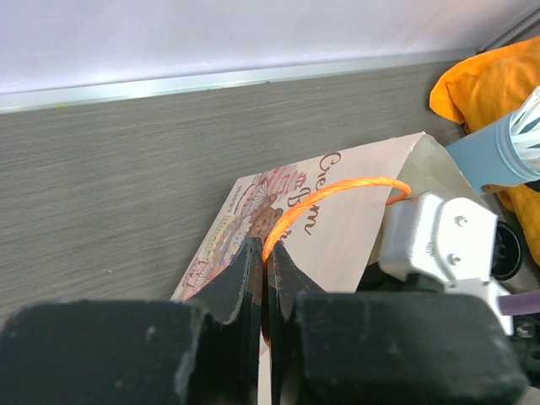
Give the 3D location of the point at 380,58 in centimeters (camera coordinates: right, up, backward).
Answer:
(21.4, 28.5, -64.3)

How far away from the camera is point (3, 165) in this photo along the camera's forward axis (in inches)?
15.64

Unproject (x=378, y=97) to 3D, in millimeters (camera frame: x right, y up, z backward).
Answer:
(199, 198, -611)

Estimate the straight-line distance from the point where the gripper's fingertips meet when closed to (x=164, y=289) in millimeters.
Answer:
314

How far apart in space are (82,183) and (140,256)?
0.119m

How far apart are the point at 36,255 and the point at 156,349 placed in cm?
44.5

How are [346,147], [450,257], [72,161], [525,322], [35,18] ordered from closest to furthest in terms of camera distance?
[450,257], [525,322], [35,18], [72,161], [346,147]

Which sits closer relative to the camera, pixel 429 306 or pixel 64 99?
pixel 429 306

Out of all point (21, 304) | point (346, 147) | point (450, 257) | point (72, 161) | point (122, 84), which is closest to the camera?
point (450, 257)

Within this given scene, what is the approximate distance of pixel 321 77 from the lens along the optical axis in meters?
0.582

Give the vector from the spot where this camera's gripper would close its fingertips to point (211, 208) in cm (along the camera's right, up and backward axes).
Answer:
(-8.0, 1.2, -31.4)

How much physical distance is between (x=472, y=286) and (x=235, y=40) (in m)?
0.460

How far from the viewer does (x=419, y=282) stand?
0.145 m

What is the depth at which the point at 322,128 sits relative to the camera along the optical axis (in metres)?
0.555

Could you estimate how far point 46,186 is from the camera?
0.406 meters

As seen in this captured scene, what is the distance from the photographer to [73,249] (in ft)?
1.308

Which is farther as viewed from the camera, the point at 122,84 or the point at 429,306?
the point at 122,84

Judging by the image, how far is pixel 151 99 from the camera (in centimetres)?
47.6

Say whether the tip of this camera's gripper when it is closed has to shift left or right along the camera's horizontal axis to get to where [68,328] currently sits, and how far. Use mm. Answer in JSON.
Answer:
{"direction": "left", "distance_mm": 16}

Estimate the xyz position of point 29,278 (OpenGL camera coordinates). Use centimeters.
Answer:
(-27.8, -8.6, -37.7)

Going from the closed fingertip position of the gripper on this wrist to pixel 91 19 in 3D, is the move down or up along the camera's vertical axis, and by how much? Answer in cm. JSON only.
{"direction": "up", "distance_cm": 22.6}

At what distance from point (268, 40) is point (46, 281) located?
444 millimetres

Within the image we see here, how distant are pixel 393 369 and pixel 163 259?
429mm

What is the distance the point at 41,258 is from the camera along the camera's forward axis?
0.386 metres

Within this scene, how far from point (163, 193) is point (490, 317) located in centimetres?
44.8

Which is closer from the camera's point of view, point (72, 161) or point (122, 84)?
point (72, 161)

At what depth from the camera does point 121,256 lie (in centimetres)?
41.3
